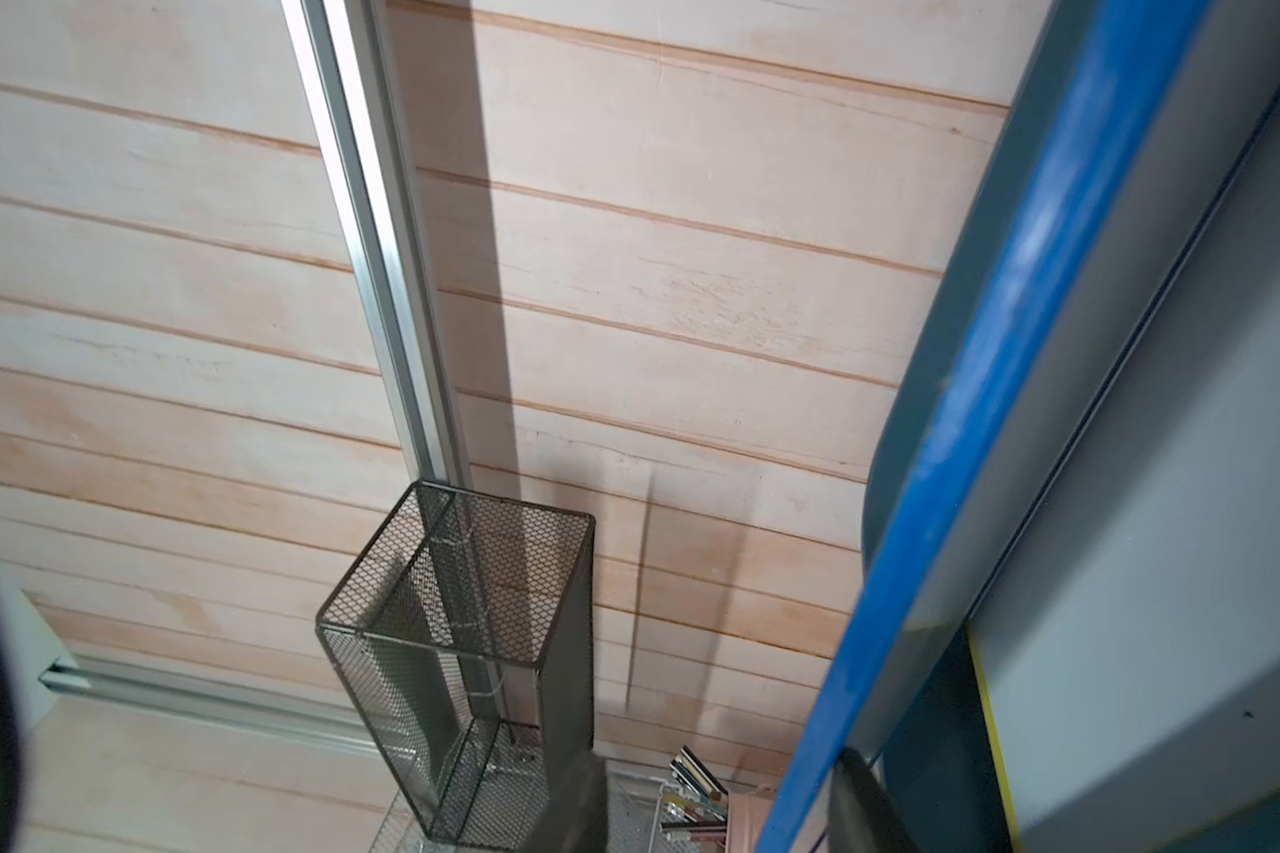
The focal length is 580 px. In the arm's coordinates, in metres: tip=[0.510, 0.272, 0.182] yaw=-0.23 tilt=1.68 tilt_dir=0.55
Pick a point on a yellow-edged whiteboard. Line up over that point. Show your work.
Yellow-edged whiteboard: pixel (1273, 569)
Spot straight below the gripper: (797, 798)
Offset right in the image ≈ 0.062 m
Offset up in the image ≈ 0.045 m
Image right, in the arm's axes = (cos(yaw), sin(yaw)) = (cos(-0.23), sin(-0.23)) = (0.974, -0.228)
Image up, in the arm's axes = (-sin(yaw), cos(yaw)) = (0.228, 0.974)
Move = offset right * image right + offset up * image up = 0.062 * (0.974, -0.228) + 0.045 * (0.228, 0.974) = (0.071, 0.030) m
Goal = tip + move = (0.510, 0.272) + (0.071, 0.030) = (0.581, 0.302) m
Distance to move = sqrt(0.071^2 + 0.030^2) = 0.077 m
Lined up before moving (within 0.02 m)? 0.077 >= 0.02, so no
